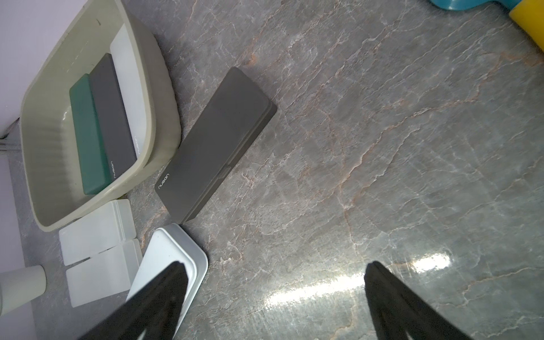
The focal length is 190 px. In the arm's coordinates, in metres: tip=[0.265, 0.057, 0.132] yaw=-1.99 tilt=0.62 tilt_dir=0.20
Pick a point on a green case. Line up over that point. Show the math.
Green case: pixel (91, 151)
Going straight down, the gripper lands at: (316, 219)
Offset right in the picture ≈ -0.366 m
Offset up in the picture ≈ 0.078 m
Picture right, in the arm's axes = (cos(yaw), sin(yaw)) = (cos(-1.99), sin(-1.99)) = (-0.407, -0.913)
Picture up, in the arm's axes = (-sin(yaw), cos(yaw)) = (0.913, -0.407)
Move = offset right * picture right + offset up * picture up = -0.366 * (-0.407, -0.913) + 0.078 * (0.913, -0.407) = (0.220, 0.302) m
New position = tip + move = (0.265, 0.057) + (0.220, 0.302) = (0.485, 0.359) m
Distance to move = sqrt(0.220^2 + 0.302^2) = 0.374 m
Lined up before the move (within 0.02 m)? 0.374 >= 0.02, so no
